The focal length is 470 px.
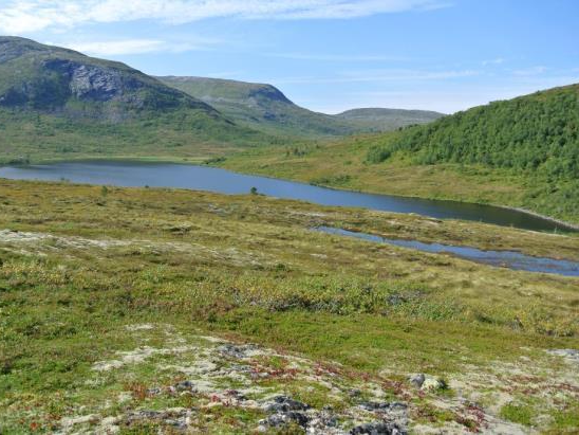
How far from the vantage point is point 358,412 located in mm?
20396

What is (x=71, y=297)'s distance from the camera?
115ft

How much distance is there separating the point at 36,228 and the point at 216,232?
27.7 m

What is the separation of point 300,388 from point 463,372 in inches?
526

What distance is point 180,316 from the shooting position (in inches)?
1397

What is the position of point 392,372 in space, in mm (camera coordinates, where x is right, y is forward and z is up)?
(6332, 28893, -9508)

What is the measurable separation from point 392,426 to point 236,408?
21.4ft

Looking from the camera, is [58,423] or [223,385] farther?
[223,385]

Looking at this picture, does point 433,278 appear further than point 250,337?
Yes

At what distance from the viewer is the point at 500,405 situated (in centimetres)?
2505

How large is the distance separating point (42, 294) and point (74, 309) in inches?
150

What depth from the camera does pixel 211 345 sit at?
28709mm

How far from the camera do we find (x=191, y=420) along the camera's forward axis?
59.3ft

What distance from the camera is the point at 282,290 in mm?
44371

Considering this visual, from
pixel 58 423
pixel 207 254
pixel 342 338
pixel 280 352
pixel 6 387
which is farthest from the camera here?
pixel 207 254

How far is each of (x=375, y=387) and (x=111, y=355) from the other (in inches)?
570

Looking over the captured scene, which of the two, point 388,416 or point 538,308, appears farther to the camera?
point 538,308

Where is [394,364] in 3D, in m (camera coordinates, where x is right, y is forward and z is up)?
(6.76, 30.23, -9.47)

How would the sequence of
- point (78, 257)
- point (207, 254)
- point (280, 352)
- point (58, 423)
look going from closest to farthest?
point (58, 423) → point (280, 352) → point (78, 257) → point (207, 254)

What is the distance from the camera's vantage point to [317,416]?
1924 cm

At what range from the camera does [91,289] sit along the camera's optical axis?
123 feet

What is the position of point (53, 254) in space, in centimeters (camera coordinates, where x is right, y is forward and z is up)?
(-2347, 4574, -369)

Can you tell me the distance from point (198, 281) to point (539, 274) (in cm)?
6092
